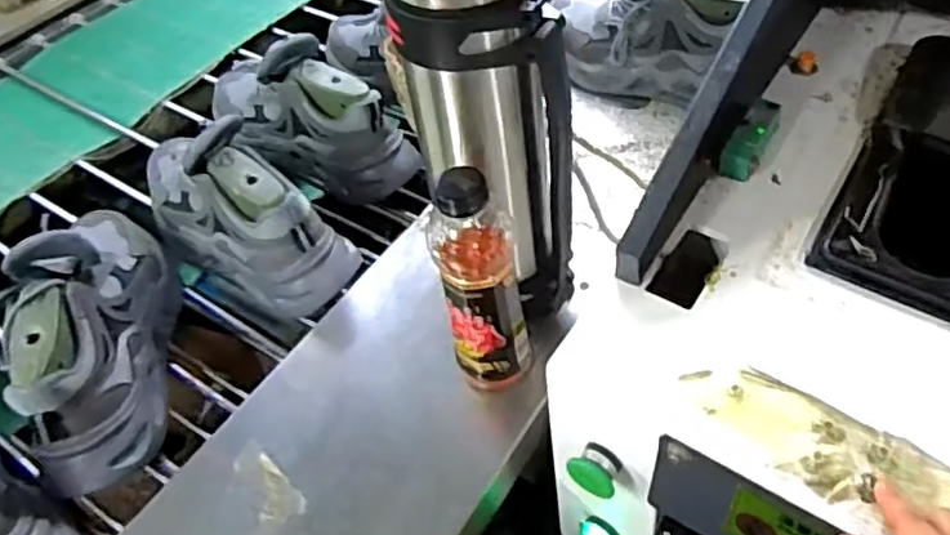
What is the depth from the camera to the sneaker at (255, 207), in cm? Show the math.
Edge pixels: (165, 141), (321, 313)
True size across the line of sight: about 24.4 cm
Apparent size = sqrt((321 - 165)^2 + (313 - 141)^2) = 232 px
Focal length: about 770 px
Depth = focal length * true size / apparent size = 770 * 24.4 / 232 = 81.0 cm
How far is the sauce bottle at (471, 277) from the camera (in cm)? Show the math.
Edge pixels: (451, 167), (504, 386)
True size across the line of sight: about 18.7 cm
Apparent size = sqrt((504 - 451)^2 + (386 - 167)^2) = 225 px
Depth = focal length * true size / apparent size = 770 * 18.7 / 225 = 64.0 cm
